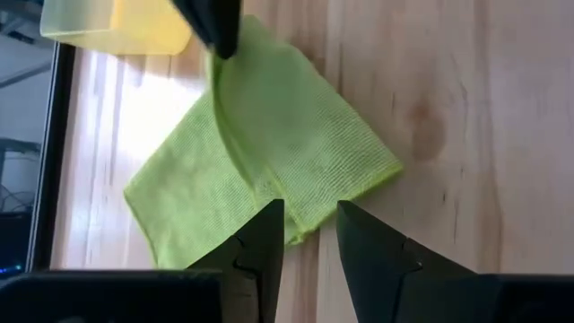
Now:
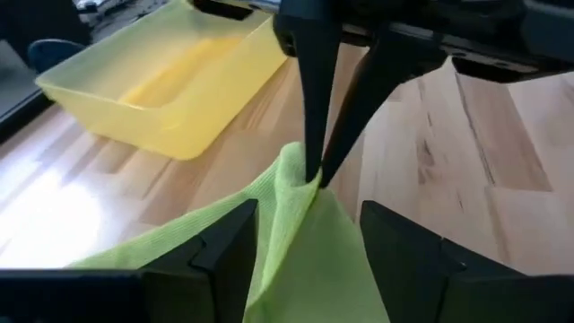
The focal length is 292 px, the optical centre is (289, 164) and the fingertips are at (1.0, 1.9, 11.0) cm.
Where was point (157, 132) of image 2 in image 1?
[140, 41]
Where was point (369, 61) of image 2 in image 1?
out of view
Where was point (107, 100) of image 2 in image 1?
[102, 31]
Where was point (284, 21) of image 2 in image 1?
out of view
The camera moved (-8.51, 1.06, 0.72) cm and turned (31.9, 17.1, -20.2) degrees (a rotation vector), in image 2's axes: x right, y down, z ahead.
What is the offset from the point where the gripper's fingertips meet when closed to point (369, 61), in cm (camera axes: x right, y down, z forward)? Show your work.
In image 1: out of view, so can't triangulate
Depth ~ 12.1 cm
Right of the camera = (x - centre x) * depth / focal length = (369 - 289) * 12.1 / 292 = 3.3 cm
Down from the camera = (y - centre y) * depth / focal length = (61 - 164) * 12.1 / 292 = -4.3 cm
Offset = (right, down, depth) - fingertips = (3.3, -4.3, 12.1) - (1.0, 1.9, 11.0) = (2.3, -6.2, 1.1) cm
Between the fingers? no
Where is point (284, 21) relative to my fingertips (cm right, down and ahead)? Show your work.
In image 1: out of view, so can't triangulate
Depth ~ 12.2 cm
Right of the camera = (x - centre x) * depth / focal length = (284 - 289) * 12.2 / 292 = -0.2 cm
Down from the camera = (y - centre y) * depth / focal length = (21 - 164) * 12.2 / 292 = -6.0 cm
Offset = (right, down, depth) - fingertips = (-0.2, -6.0, 12.2) - (1.0, 1.9, 11.0) = (-1.2, -7.9, 1.2) cm
Between the fingers? no
